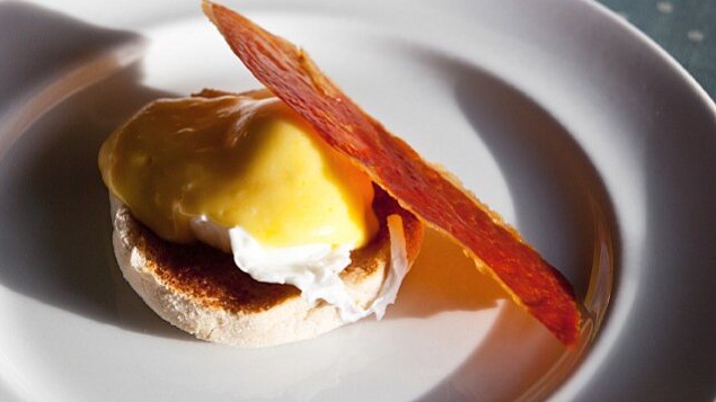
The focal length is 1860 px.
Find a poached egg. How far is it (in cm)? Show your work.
Position in the image: (252, 193)
Edges: (121, 125), (406, 269)
Span in pixels = sqrt((406 - 121)**2 + (269 - 125)**2) = 319 px
Physical span ~ 8.9 cm
Depth = focal length * physical span / span in pixels = 1860 * 8.9 / 319 = 51.9 cm
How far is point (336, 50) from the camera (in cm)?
60.4
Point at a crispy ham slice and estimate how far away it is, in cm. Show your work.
Position in the image: (404, 171)
Edges: (202, 0), (579, 323)
Span in pixels = sqrt((579 - 202)**2 + (323 - 0)**2) = 496 px
Physical span ~ 13.5 cm
Depth = focal length * physical span / span in pixels = 1860 * 13.5 / 496 = 50.6 cm
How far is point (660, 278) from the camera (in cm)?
51.7
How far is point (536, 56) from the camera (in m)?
0.591
